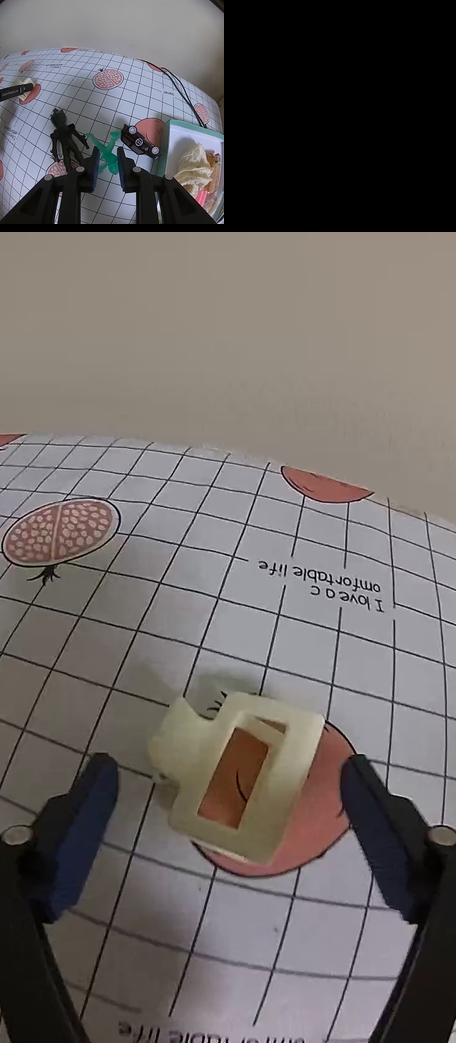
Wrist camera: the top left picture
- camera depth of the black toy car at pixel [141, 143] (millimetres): 137
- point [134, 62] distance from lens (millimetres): 269
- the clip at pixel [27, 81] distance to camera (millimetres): 192
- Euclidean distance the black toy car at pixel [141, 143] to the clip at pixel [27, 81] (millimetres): 283
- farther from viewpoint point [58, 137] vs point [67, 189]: point [58, 137]
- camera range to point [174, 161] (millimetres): 148
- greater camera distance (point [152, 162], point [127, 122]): point [127, 122]
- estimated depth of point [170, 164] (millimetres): 147
